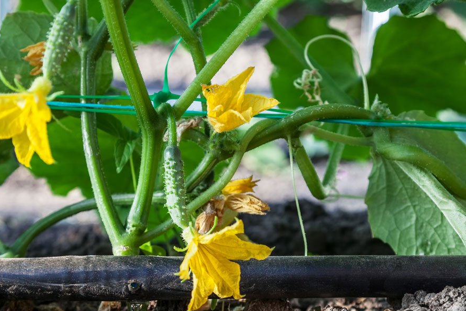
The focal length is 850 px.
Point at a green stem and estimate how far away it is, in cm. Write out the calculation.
Location: (260, 139)
Opposite edges: (138, 238), (353, 105)
Size in the image = √((353 − 138)² + (238 − 105)²) = 253 px
Actual size ≈ 10.3 cm
Depth = focal length × actual size ÷ size in the image = 850 × 10.3 ÷ 253 = 34.6 cm
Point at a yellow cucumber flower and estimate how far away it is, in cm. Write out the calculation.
Location: (217, 262)
Opposite edges: (188, 310), (244, 228)
Size in the image = √((244 − 188)² + (310 − 228)²) = 99 px
Actual size ≈ 3.4 cm
Depth = focal length × actual size ÷ size in the image = 850 × 3.4 ÷ 99 = 29.2 cm
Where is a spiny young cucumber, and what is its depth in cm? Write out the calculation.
Location: (173, 173)
Opposite edges: (166, 102), (181, 227)
Size in the image = √((181 − 166)² + (227 − 102)²) = 126 px
Actual size ≈ 4.5 cm
Depth = focal length × actual size ÷ size in the image = 850 × 4.5 ÷ 126 = 30.4 cm
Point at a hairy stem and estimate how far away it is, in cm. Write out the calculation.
Location: (96, 159)
Opposite edges: (81, 51), (115, 254)
Size in the image = √((115 − 81)² + (254 − 51)²) = 206 px
Actual size ≈ 8.5 cm
Depth = focal length × actual size ÷ size in the image = 850 × 8.5 ÷ 206 = 35.1 cm
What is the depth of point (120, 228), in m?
0.34
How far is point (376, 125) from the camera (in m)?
0.36
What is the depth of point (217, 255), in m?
0.30
